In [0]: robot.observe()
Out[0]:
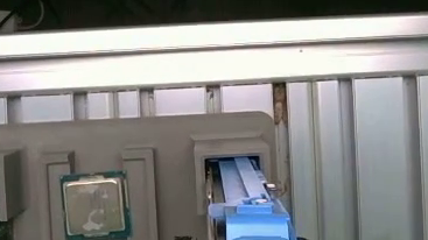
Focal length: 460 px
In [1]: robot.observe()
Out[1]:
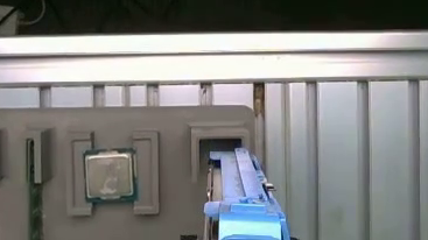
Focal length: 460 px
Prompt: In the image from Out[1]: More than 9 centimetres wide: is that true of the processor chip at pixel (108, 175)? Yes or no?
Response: No

